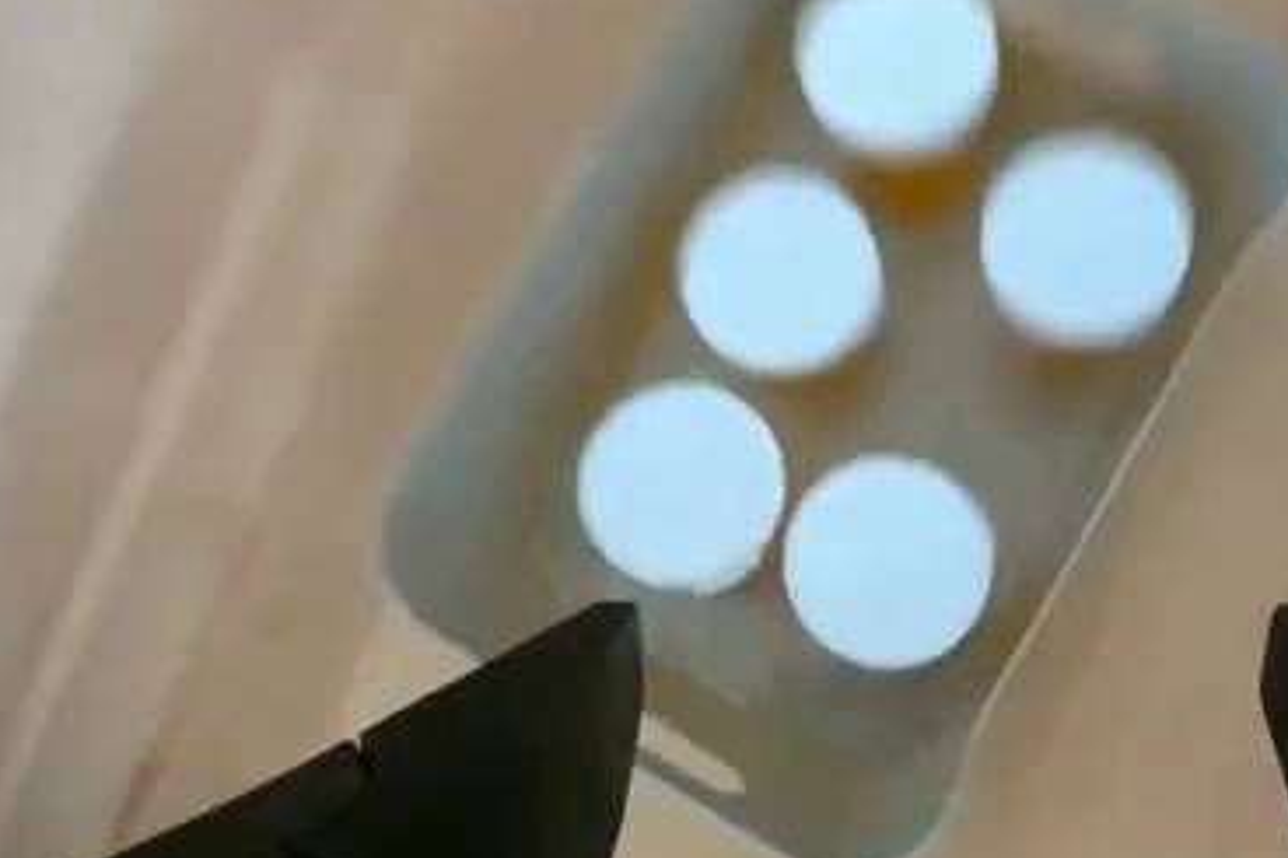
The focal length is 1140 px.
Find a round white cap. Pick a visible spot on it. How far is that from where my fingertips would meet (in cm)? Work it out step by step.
Where the fingertips would meet: at (917, 654), depth ≈ 11.0 cm
Round white cap: at (680, 474), depth ≈ 24.5 cm
Ahead = object depth - fingertip depth = 24.5 - 11.0 = 13.5 cm
Right of the fingertips ≈ -3.9 cm
Down from the fingertips ≈ -1.5 cm
Distance = sqrt(ahead^2 + right^2 + down^2) = sqrt(13.5^2 + (-3.9)^2 + (-1.5)^2) = 14.1 cm
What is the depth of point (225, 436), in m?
0.329
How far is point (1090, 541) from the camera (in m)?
0.307
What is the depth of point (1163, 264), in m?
0.244
